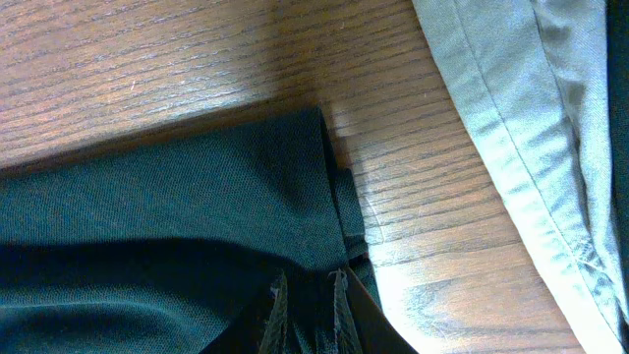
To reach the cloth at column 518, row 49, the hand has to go right.
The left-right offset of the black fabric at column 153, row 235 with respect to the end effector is seven centimetres left.
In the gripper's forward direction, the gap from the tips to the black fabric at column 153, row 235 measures four centimetres.
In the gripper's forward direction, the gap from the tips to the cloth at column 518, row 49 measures five centimetres.
